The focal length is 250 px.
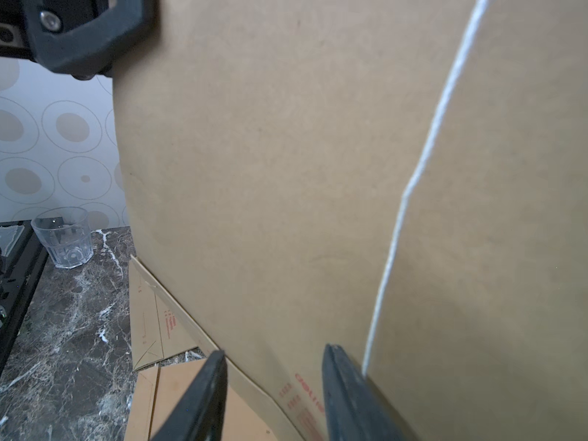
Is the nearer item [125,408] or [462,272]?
[462,272]

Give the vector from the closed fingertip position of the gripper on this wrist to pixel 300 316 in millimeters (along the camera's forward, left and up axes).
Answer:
(11, -9, 12)

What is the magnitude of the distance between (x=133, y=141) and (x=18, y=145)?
1.950 ft

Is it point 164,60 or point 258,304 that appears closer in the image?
point 164,60

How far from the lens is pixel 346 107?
0.07m

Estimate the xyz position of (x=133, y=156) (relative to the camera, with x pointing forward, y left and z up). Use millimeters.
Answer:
(142, 97, 36)

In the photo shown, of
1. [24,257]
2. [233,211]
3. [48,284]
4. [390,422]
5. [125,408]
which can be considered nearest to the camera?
[390,422]

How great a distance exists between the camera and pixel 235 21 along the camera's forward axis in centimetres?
8.1

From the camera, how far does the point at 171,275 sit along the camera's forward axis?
0.562 ft

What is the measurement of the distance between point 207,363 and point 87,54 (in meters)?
0.13

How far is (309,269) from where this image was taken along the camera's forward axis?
0.10 metres

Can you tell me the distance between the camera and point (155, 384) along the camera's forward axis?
1.046 feet

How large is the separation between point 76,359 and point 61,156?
423 millimetres

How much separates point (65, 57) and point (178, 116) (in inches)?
2.27

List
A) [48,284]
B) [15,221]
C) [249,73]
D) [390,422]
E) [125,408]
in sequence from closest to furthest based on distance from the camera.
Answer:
[390,422] < [249,73] < [125,408] < [48,284] < [15,221]

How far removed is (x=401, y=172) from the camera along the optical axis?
6.9 cm

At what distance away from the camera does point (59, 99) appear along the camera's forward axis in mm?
466

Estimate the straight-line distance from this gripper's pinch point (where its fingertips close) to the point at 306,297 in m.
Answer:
0.02

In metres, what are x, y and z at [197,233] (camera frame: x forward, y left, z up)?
(0.134, 0.054, -0.007)

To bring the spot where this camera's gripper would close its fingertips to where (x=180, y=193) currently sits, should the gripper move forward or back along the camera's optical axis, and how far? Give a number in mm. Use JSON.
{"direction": "forward", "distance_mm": 34}

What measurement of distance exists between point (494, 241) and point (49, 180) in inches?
30.19

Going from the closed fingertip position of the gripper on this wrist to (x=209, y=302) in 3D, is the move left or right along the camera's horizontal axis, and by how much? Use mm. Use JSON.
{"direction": "left", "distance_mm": 47}

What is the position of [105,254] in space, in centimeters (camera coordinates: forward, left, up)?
(50.0, 40.5, -6.8)

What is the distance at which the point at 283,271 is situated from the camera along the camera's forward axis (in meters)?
0.10

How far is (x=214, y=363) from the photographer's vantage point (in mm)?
80

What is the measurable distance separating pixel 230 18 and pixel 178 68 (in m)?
0.03

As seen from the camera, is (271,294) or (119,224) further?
(119,224)
